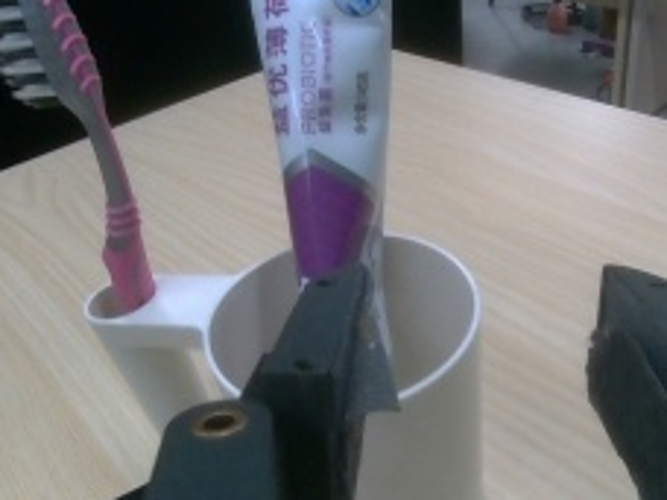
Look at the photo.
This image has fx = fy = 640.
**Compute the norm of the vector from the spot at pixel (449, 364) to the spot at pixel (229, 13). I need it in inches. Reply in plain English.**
I get 24.6 inches.

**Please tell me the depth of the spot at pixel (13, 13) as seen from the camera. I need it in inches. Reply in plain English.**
Its depth is about 6.2 inches.

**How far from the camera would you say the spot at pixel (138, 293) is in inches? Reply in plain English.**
I'd estimate 7.6 inches.

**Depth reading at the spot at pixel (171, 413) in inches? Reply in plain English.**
8.6 inches, roughly.

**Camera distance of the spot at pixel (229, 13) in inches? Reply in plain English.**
It's roughly 27.4 inches from the lens.

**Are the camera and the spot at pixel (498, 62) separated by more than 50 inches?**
Yes

